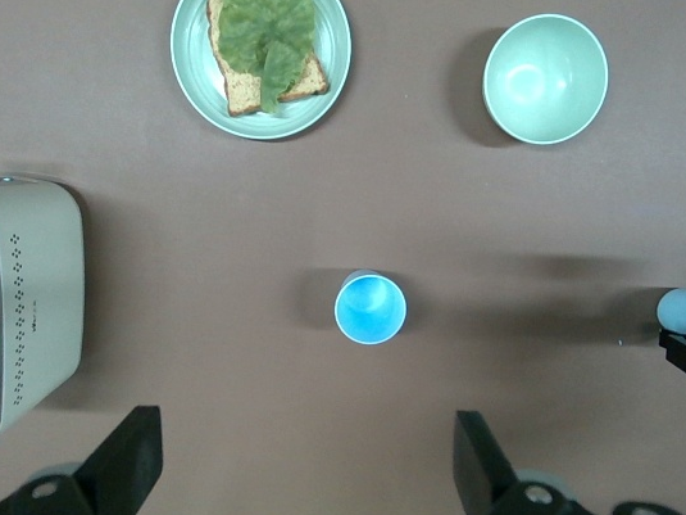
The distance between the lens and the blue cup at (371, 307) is 607 mm.
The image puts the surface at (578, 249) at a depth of 619 mm.
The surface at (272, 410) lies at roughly 644 mm from the camera.
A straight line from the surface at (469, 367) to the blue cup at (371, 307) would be 156 mm long.
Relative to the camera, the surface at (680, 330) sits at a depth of 586 mm.
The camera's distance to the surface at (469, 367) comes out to 642 mm.
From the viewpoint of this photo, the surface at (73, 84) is 565 mm away.
